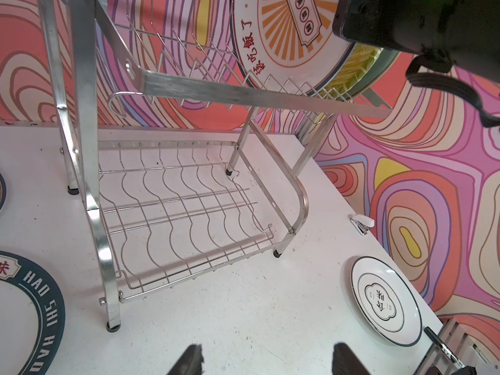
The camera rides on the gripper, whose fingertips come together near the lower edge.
[INFO] gripper tip distance to the green-rimmed plate at <35, 307> (inches): 14
